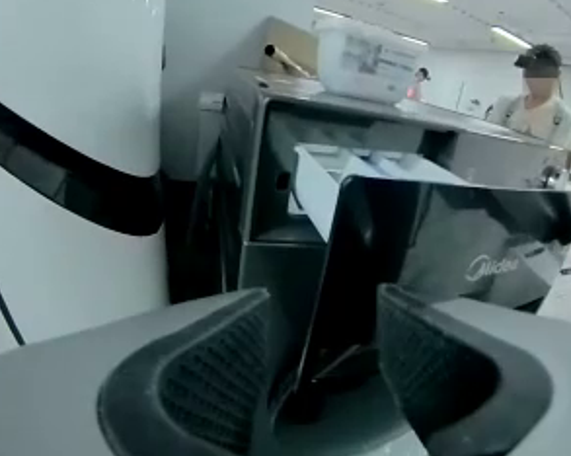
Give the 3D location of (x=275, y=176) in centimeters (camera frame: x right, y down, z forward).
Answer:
(-0.9, -4.6, 26.2)

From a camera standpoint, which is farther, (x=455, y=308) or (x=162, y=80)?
(x=162, y=80)

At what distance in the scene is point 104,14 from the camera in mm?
258

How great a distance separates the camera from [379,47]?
322 mm

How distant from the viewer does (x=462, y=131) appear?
264 mm

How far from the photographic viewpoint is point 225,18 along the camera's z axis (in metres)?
1.252

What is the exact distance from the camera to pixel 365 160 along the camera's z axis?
25.5 centimetres

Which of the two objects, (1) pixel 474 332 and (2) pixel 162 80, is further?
(2) pixel 162 80

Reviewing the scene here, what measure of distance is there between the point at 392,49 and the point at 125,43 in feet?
1.157

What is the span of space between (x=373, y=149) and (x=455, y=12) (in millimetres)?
5232

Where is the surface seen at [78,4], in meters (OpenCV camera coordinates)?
(-0.239, -0.225, 0.232)

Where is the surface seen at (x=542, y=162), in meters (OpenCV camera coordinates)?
(0.382, -0.078, 0.334)

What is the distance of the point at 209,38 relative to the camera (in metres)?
1.288

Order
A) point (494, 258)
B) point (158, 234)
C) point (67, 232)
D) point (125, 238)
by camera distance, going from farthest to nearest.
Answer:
point (158, 234) > point (125, 238) > point (67, 232) > point (494, 258)

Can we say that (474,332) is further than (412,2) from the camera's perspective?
No

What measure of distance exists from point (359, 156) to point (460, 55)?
674.3 centimetres

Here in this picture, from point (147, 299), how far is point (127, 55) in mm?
381

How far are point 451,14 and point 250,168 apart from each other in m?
5.370

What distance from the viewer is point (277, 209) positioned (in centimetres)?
28.1

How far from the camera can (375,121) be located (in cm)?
24.6

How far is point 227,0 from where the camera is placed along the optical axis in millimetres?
1201

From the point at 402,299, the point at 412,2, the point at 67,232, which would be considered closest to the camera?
the point at 402,299

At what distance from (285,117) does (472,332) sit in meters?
0.208
